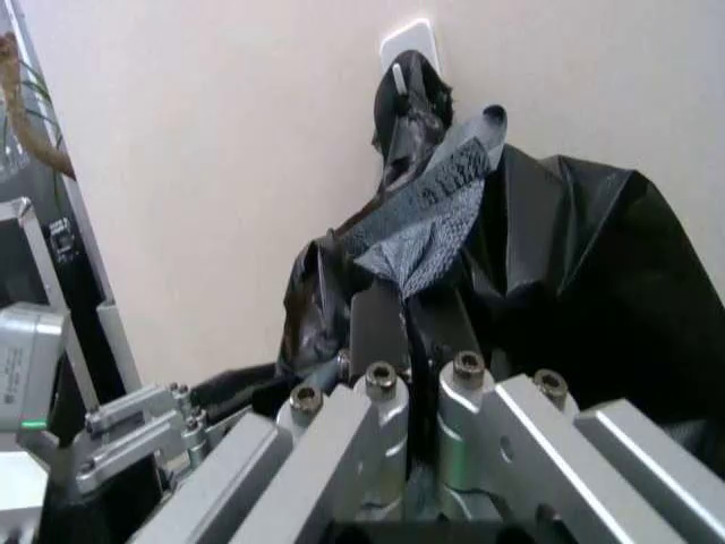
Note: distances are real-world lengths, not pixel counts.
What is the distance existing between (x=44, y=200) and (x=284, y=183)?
120.9 centimetres

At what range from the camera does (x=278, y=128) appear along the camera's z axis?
16.20 inches

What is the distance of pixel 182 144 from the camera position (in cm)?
48.6

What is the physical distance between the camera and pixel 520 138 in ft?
0.992

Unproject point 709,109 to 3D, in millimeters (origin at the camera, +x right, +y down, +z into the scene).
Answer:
(237, -82, 245)

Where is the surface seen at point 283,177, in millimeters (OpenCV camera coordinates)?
(-85, -82, 423)

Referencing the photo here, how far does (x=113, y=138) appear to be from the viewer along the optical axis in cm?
54.7

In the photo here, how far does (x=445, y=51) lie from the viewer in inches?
12.39

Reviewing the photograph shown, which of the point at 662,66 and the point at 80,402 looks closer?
the point at 662,66

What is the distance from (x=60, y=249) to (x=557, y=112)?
1398 mm

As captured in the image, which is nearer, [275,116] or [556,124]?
[556,124]

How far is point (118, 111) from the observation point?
528mm

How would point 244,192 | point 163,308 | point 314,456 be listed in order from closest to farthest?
point 314,456, point 244,192, point 163,308

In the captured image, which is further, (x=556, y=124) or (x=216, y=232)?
(x=216, y=232)

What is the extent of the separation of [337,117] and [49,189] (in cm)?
125.3

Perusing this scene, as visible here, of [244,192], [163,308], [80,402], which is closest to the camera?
[244,192]

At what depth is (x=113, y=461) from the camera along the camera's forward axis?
0.170 metres

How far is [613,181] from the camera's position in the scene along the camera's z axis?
14.4cm

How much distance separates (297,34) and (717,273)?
38.6 centimetres

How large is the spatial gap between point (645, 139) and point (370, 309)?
0.877 ft

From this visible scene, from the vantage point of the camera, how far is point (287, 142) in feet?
1.343

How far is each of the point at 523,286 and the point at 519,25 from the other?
220 millimetres

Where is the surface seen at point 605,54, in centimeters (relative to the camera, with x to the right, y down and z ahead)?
(18.0, -11.8, 26.4)
